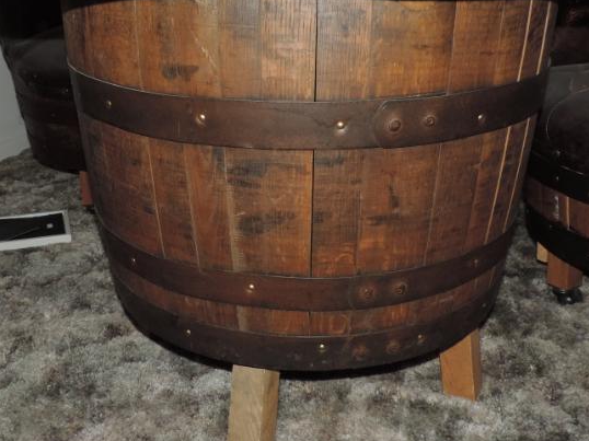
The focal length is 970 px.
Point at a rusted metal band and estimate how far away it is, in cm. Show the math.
Position in the image: (309, 117)
Edges: (77, 104), (531, 114)
Size in the image = √((531 − 77)² + (114 − 104)²) = 454 px
Actual size ≈ 52.7 cm
Depth = focal length × actual size ÷ size in the image = 970 × 52.7 ÷ 454 = 112.6 cm
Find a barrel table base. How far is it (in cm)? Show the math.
Position in the image: (308, 154)
Edges: (79, 105), (515, 199)
Size in the image = √((515 − 79)² + (199 − 105)²) = 446 px
Actual size ≈ 53.3 cm
Depth = focal length × actual size ÷ size in the image = 970 × 53.3 ÷ 446 = 115.9 cm
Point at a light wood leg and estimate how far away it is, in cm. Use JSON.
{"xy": [252, 416], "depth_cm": 131.9}
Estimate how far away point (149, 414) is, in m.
1.452
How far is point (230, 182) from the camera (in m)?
1.148
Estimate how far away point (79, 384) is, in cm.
151.7
